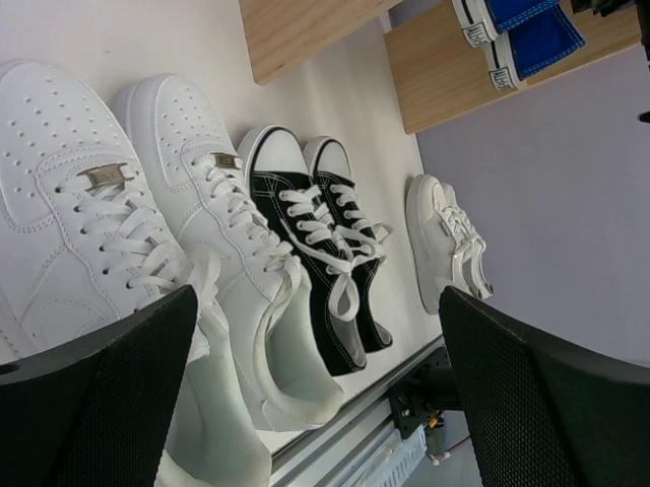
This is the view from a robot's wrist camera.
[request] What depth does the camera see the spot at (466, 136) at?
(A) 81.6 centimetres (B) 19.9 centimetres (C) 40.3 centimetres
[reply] A
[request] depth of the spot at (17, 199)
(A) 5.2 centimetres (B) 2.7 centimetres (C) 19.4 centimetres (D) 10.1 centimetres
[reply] C
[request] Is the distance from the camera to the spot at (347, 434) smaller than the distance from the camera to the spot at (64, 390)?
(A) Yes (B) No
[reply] B
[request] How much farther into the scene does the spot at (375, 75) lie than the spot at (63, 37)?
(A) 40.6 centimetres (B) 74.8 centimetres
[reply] A
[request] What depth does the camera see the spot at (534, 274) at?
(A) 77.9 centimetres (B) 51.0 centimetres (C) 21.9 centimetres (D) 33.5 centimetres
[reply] A
